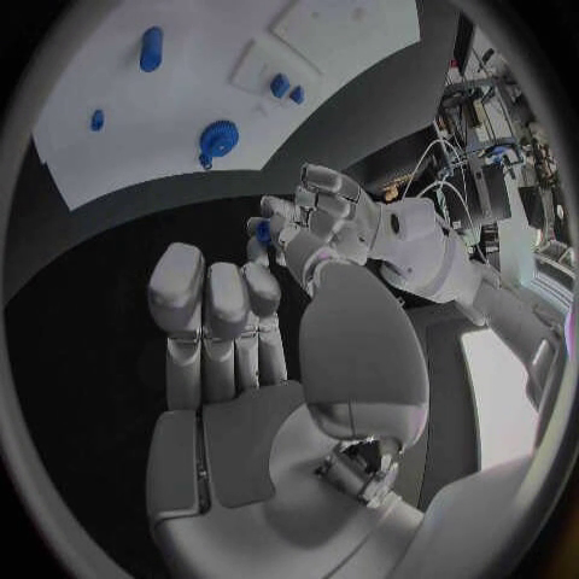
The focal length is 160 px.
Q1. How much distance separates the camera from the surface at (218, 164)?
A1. ~0.268 meters.

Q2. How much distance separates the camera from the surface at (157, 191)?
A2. ~0.229 meters.

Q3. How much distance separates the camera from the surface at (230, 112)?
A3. ~0.168 meters.

